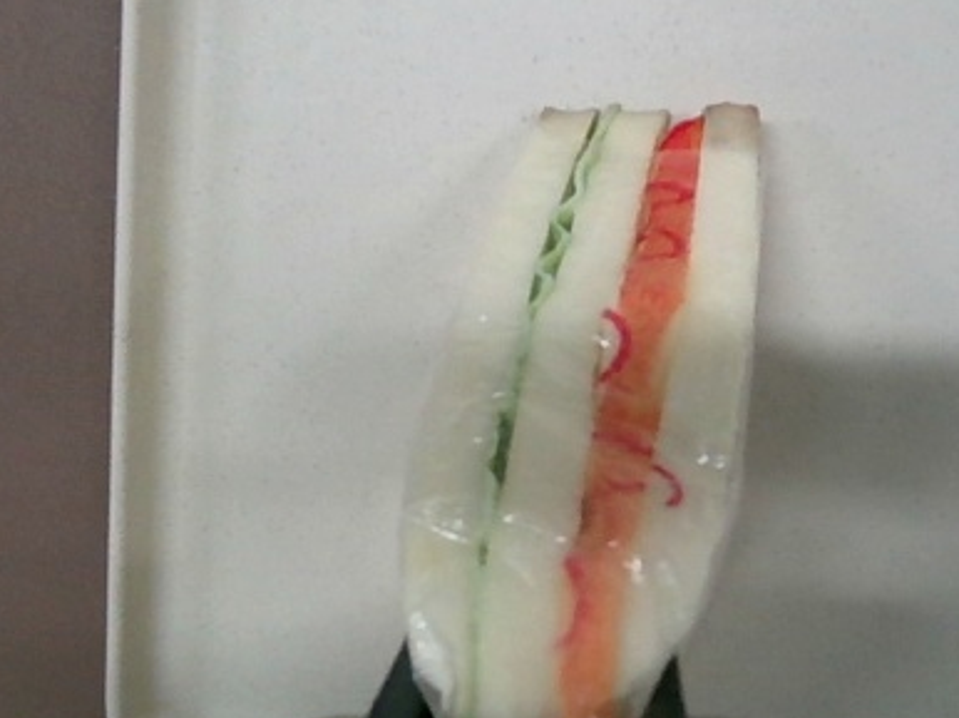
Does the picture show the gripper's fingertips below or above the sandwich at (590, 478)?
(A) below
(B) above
(A) below
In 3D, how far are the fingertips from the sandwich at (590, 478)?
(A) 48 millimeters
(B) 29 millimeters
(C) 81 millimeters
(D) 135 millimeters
(A) 48 millimeters
